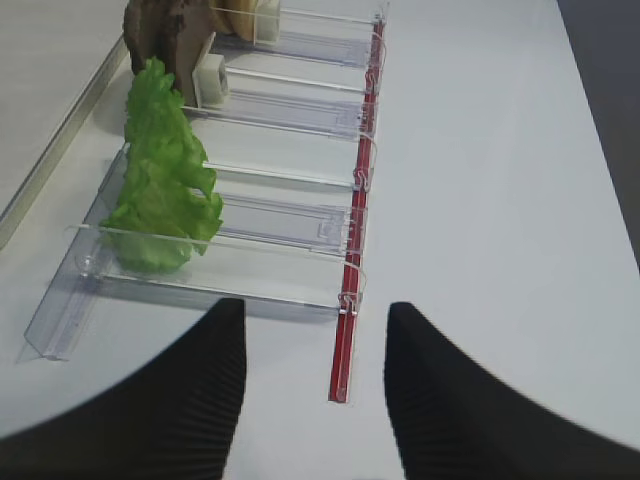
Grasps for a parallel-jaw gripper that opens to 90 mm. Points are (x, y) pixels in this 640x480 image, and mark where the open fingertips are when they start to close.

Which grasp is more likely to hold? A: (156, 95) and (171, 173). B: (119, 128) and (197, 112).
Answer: B

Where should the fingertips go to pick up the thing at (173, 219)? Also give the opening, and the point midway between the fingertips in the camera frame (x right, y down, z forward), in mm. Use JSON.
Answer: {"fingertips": [[106, 151], [216, 115]], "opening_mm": 67, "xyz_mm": [-94, -55, 291]}

